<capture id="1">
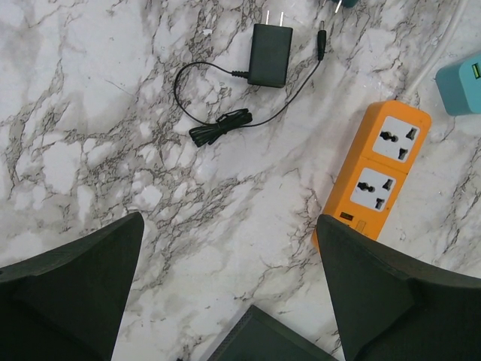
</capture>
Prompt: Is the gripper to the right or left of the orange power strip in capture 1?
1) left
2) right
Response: 1

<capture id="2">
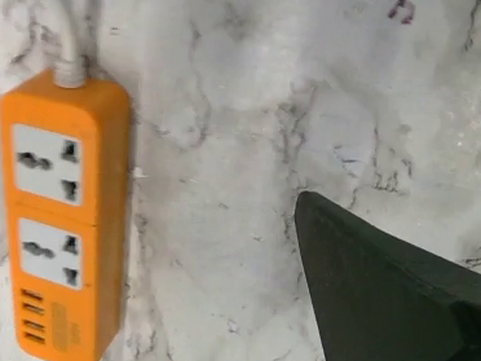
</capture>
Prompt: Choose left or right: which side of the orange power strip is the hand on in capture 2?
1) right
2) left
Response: 1

